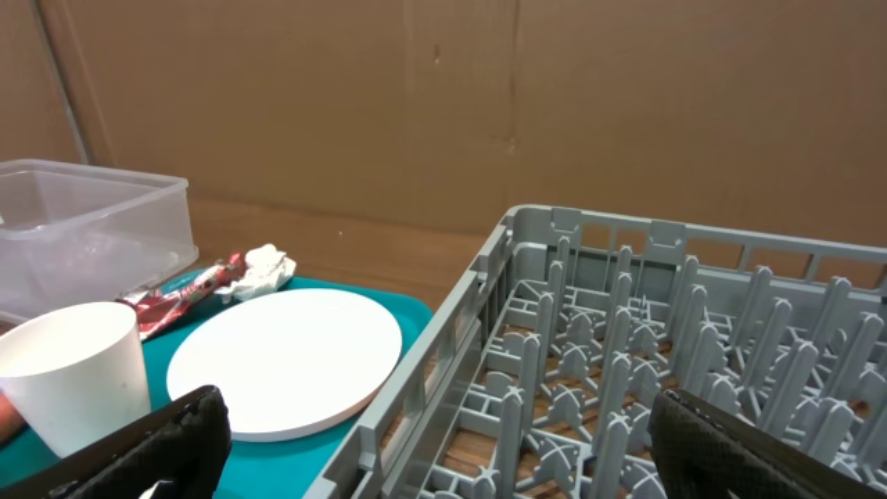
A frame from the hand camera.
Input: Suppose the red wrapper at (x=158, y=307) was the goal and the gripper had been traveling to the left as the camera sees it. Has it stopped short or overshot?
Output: stopped short
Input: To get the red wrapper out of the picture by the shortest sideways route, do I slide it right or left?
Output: left
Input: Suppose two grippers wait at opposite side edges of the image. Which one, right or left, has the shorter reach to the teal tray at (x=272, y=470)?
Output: left
